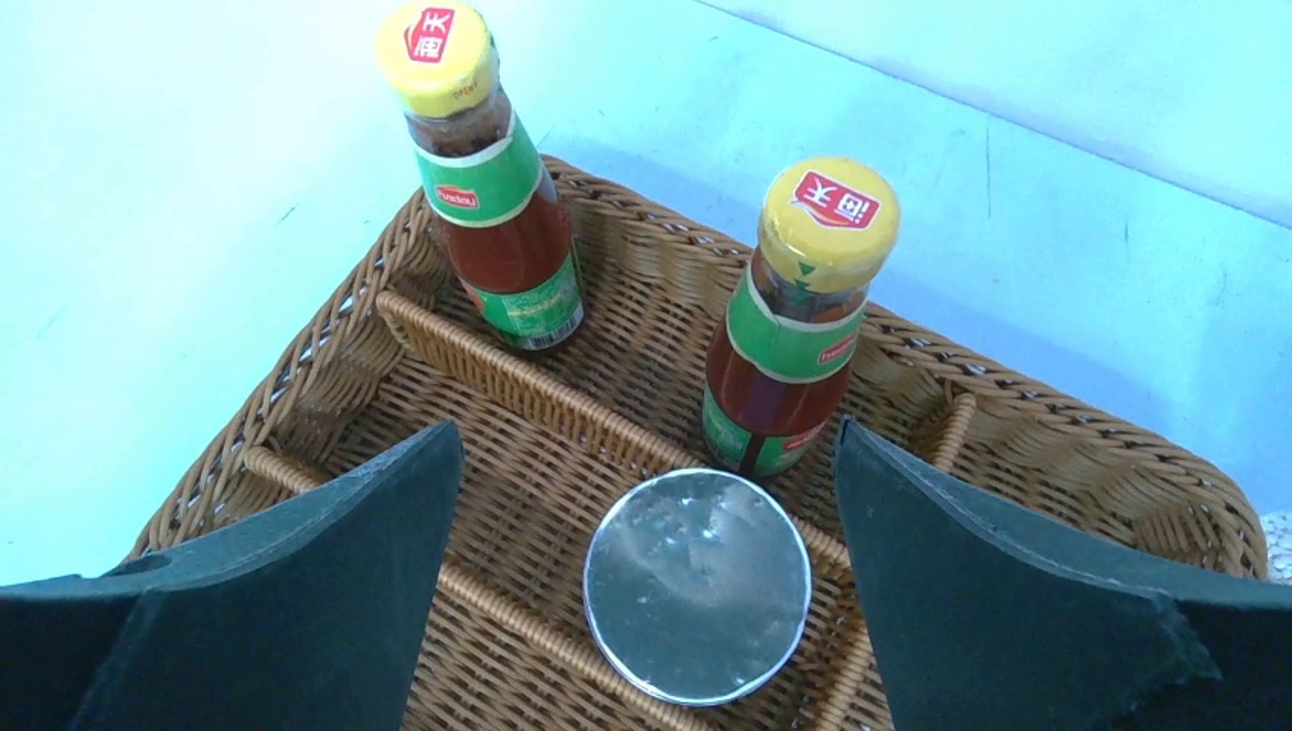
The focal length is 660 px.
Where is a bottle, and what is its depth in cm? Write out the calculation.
Position in the image: (782, 346)
Endpoints: (734, 296), (857, 337)
Apparent span = sqrt((857 - 734)^2 + (337 - 296)^2) = 130 px
True span: about 3.7 cm
Depth = focal length * true span / apparent span = 660 * 3.7 / 130 = 18.8 cm
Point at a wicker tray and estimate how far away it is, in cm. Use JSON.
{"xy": [576, 419], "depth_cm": 29.2}
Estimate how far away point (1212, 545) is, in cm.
26.4
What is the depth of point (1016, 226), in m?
0.38
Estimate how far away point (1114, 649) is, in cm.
6.1
